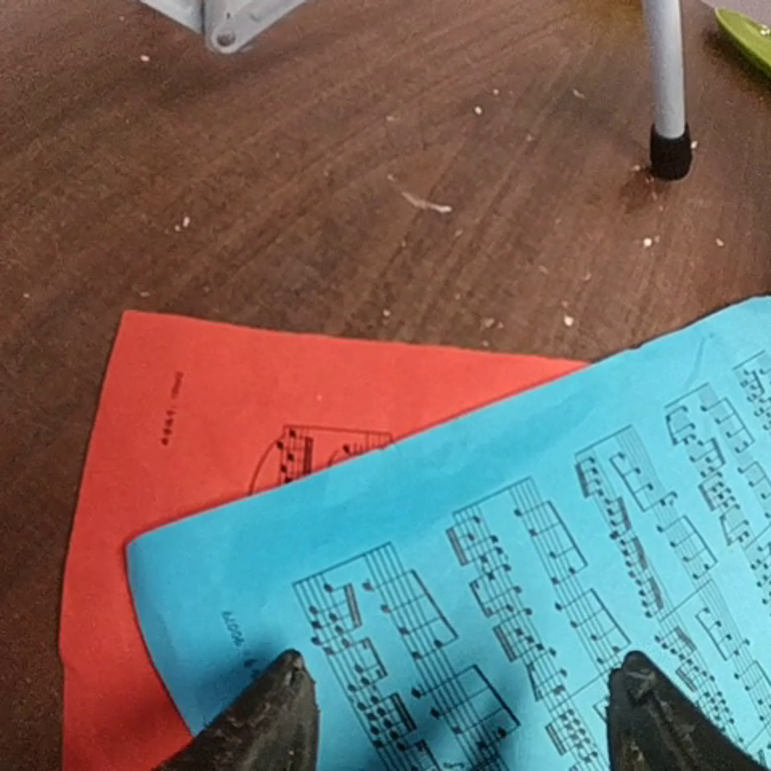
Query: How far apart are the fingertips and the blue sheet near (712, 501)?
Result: Approximately 9.8 cm.
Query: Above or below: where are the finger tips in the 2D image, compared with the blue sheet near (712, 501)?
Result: Below.
